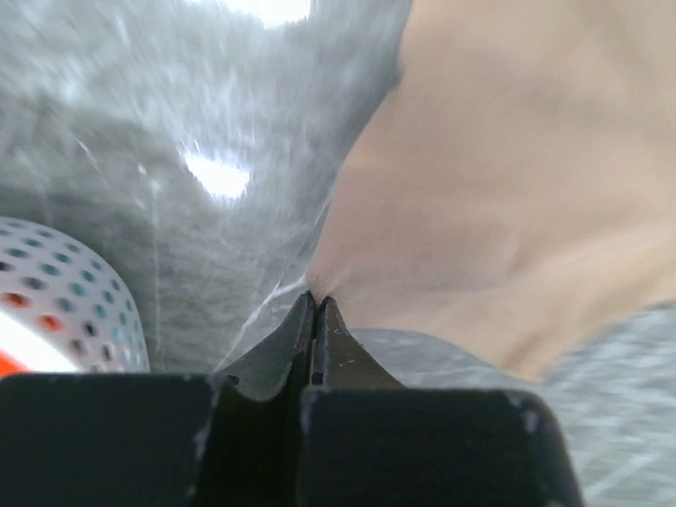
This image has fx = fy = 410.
1. How far back from the lens is the tan t-shirt seen at column 508, row 190 in inches? Answer in JSON.
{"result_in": 8}
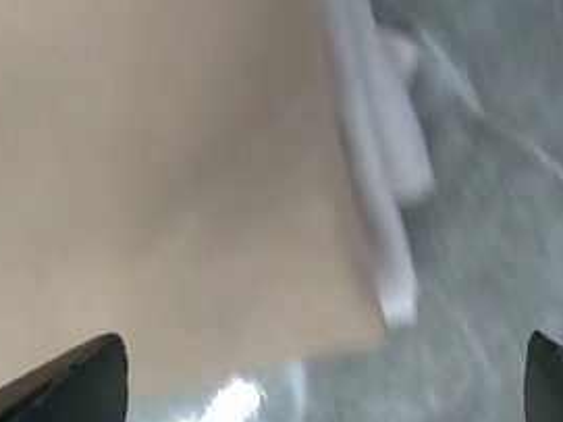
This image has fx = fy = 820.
2. How far back from the lens is the spot at column 458, row 173 in inches? Answer in JSON.
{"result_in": 10}
